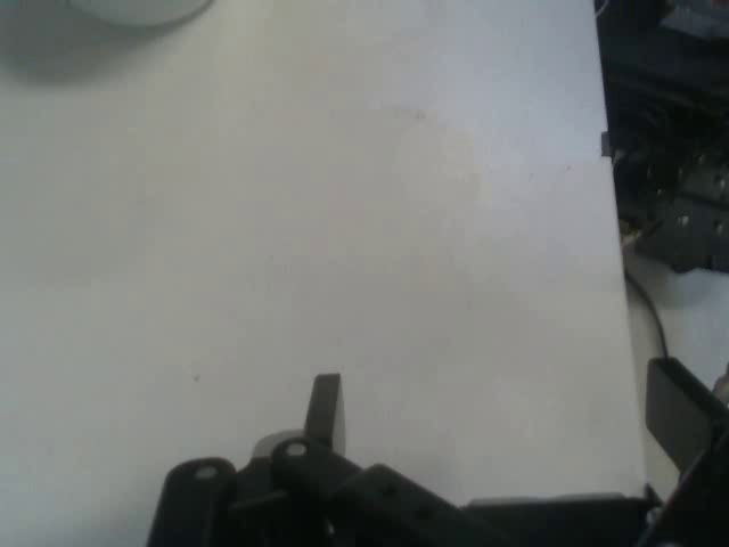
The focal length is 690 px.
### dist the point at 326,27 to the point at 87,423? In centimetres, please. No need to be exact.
Around 23 cm.

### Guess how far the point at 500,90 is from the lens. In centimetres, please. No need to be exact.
Somewhere near 36 cm.

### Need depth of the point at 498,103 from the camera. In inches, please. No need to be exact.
That's 14 in.

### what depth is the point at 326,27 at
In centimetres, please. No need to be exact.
About 35 cm.

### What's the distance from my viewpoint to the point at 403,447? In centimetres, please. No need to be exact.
Its depth is about 34 cm.

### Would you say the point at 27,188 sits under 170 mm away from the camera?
Nope

